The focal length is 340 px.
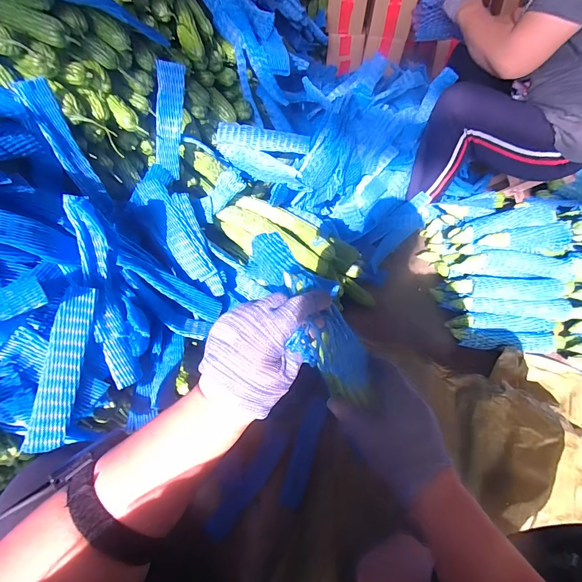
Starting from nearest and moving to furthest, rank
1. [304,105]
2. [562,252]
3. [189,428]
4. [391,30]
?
1. [189,428]
2. [562,252]
3. [304,105]
4. [391,30]

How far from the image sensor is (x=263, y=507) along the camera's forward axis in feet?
2.232

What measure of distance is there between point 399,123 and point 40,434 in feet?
3.652

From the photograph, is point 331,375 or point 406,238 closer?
point 331,375

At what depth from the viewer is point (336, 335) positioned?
13.54 inches

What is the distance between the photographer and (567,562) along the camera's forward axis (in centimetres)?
31.1

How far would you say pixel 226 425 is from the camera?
0.952ft

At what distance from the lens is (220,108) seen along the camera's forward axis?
2.916 feet

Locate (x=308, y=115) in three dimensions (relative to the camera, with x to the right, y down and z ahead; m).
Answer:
(0.059, -0.591, 1.131)

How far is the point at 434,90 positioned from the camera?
0.975m

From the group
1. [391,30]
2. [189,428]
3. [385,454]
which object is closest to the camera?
[189,428]

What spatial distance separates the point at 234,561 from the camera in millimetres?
639

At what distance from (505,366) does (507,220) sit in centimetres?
38.6

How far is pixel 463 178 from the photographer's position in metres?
1.198

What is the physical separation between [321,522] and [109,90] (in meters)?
0.986

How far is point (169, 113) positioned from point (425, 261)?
85.0 cm

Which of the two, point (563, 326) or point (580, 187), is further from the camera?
point (580, 187)

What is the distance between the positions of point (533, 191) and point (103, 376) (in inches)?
59.16

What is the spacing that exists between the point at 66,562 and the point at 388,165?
1075mm

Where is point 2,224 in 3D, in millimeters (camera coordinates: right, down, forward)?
(-402, -92, 468)

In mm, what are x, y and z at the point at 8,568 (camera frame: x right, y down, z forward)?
(-198, 195, 235)

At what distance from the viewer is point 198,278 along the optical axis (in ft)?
2.415

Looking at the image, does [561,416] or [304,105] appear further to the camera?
[304,105]
